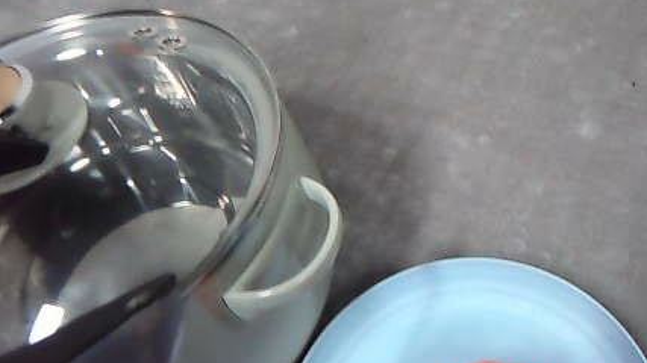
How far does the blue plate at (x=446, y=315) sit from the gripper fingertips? 284 millimeters.
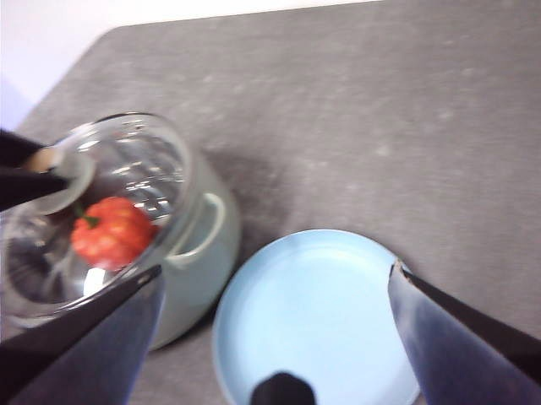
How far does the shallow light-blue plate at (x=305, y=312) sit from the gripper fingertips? 262 millimeters.
